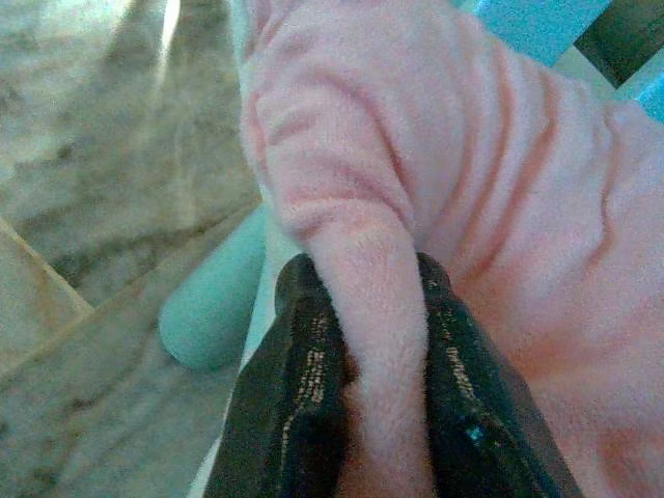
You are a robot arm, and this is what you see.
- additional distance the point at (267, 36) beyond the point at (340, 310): 3.8 cm.
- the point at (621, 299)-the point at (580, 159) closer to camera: The point at (621, 299).
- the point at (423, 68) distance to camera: 9.5 cm.
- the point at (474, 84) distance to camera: 10.7 cm.
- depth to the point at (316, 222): 7.5 cm.
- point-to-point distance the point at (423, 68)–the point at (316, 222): 4.8 cm.
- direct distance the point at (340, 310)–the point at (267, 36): 7.6 cm.
